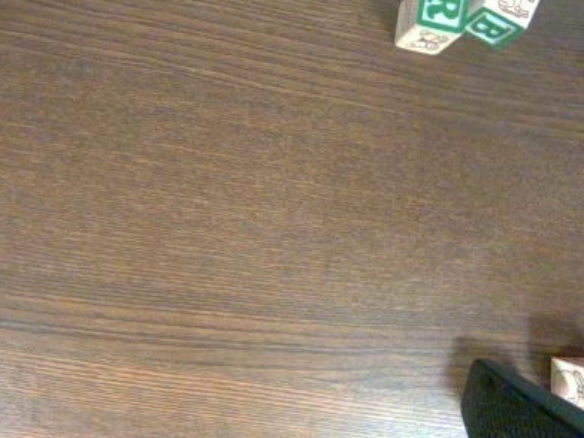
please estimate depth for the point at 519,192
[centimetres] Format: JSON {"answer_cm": 32.9}
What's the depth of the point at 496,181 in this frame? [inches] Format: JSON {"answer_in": 12.9}
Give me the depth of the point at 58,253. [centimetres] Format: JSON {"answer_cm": 26.9}
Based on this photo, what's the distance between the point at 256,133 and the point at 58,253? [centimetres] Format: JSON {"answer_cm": 13.8}
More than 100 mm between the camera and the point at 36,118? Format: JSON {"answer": true}
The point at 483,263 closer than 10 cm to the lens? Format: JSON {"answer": false}
